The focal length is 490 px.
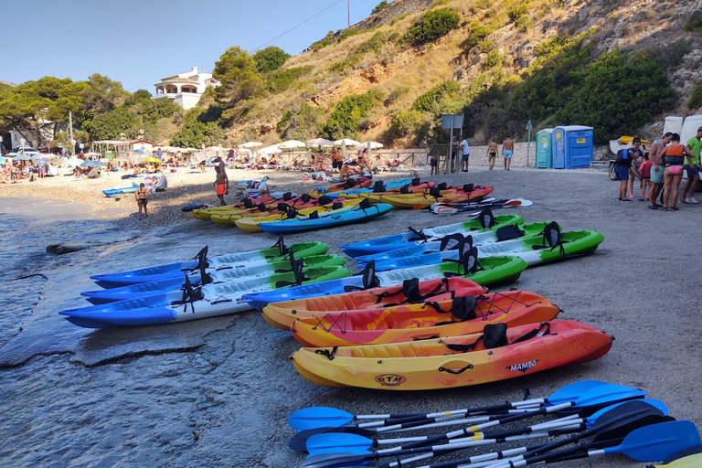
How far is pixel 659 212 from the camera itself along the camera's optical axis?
8930mm

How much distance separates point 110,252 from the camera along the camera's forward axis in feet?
34.7

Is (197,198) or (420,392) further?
(197,198)

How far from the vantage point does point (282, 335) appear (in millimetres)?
5273

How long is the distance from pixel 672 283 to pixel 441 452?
3875mm

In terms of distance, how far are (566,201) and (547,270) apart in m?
5.35

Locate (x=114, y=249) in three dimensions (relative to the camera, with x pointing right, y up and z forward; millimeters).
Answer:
(-5203, -352, 10883)

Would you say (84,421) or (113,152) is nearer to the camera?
(84,421)

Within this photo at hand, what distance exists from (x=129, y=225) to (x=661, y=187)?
540 inches

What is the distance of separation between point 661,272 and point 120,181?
28729 mm

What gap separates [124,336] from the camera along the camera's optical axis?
569cm

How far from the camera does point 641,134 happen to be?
1970 cm

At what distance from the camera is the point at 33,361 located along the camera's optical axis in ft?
17.7

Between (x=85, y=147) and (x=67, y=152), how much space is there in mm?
1949

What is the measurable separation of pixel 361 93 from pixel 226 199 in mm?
25160

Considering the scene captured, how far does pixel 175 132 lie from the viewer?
54688 millimetres

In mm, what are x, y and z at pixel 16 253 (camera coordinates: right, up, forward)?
(-7800, -459, 11539)

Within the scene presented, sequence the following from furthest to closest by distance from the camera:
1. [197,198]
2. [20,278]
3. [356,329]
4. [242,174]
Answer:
[242,174] → [197,198] → [20,278] → [356,329]

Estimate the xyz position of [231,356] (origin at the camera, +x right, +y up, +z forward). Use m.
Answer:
(-1.20, -1.23, 4.96)

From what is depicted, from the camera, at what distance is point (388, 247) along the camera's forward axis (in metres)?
7.52

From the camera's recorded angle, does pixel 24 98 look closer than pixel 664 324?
No

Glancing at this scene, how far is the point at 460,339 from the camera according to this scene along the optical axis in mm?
3939

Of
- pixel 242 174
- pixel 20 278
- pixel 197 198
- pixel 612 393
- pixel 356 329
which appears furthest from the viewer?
pixel 242 174
